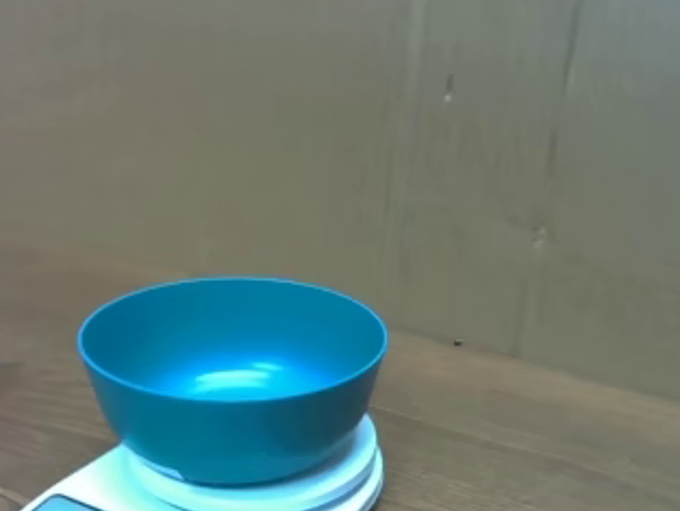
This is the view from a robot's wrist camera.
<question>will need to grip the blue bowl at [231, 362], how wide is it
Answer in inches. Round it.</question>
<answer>Approx. 5 in</answer>
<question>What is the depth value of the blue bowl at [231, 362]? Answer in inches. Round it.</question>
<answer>Approx. 18 in</answer>
